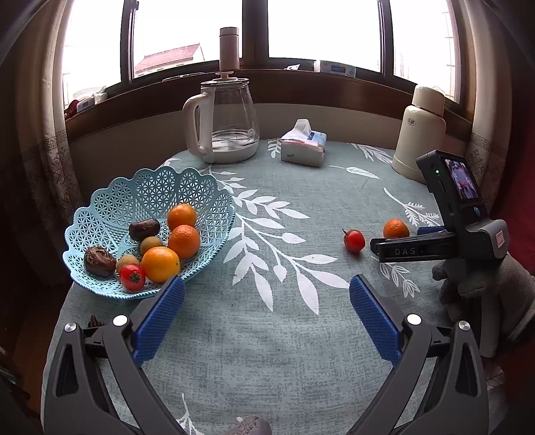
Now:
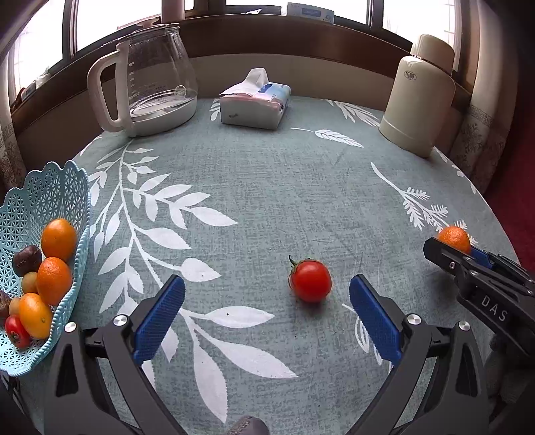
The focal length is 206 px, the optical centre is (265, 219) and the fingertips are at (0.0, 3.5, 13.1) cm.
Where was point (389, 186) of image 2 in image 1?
[395, 201]
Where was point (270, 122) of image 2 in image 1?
[316, 161]
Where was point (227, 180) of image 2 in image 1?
[298, 196]
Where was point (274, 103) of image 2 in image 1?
[319, 148]
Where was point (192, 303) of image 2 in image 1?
[292, 253]
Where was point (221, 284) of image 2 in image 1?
[307, 244]
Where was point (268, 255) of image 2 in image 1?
[329, 232]
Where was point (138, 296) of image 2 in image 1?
[255, 251]
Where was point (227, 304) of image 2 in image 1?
[312, 253]
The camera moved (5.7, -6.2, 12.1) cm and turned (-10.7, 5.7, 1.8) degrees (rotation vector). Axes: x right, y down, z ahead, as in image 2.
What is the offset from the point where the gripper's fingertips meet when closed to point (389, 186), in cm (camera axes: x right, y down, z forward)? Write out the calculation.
Match in image 1: (395, 201)
Lens distortion: noticeable, but triangulation still works here
Corrected for the turn = (395, 201) rotated by (10.7, -5.7, -1.8) degrees = (371, 160)
Disparity in y = 160 - 186 = -26 px
Pixels from centre = 160 - 219 = -59 px
Depth = (focal length × move down - pixels from centre × move ahead) / disparity = (206 × (-6.2) - (-59) × 12.1) / (-26) = (-1277.2 - (-713.9)) / (-26) = -563.3 / (-26) = 21.7 cm
Right of the camera ≈ 15.1 cm
Down from the camera ≈ -4.1 cm
From the fingertips = (right, down, depth) - fingertips = (15.1, -4.1, 21.7) - (0.0, 3.5, 13.1) = (15.1, -7.6, 8.6) cm
If I closed now, would that point be between the fingertips? no
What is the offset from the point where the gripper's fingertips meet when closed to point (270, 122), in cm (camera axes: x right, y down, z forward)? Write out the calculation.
Match in image 1: (316, 161)
Lens distortion: too large to triangulate
Depth ≈ 28.0 cm
Right of the camera ≈ 0.6 cm
Down from the camera ≈ -14.3 cm
From the fingertips = (right, down, depth) - fingertips = (0.6, -14.3, 28.0) - (0.0, 3.5, 13.1) = (0.6, -17.8, 14.9) cm
If I closed now, would that point be between the fingertips? no
